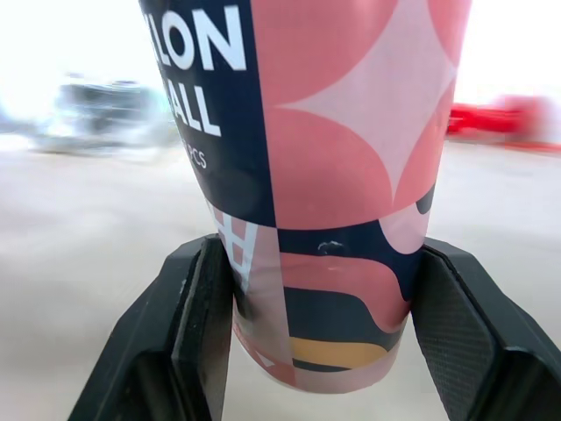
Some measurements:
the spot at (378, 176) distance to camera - 0.060 metres
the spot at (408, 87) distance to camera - 0.056 metres
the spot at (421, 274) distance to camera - 0.083 metres
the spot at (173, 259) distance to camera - 0.074 metres
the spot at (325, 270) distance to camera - 0.068 metres
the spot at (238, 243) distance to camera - 0.071 metres
